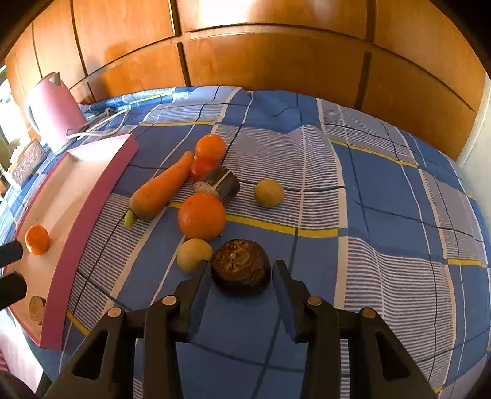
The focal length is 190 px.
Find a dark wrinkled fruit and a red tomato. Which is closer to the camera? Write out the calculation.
Dark wrinkled fruit: at (241, 270), depth ~ 11.7 cm
Red tomato: at (201, 167), depth ~ 18.5 cm
Comparison: 11.7 < 18.5
Answer: dark wrinkled fruit
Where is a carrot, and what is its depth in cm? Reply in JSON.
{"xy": [163, 190], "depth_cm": 16.9}
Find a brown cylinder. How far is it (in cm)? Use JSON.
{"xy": [219, 184], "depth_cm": 15.3}
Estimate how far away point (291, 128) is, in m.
0.238
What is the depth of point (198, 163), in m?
0.188
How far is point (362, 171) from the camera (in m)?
0.196
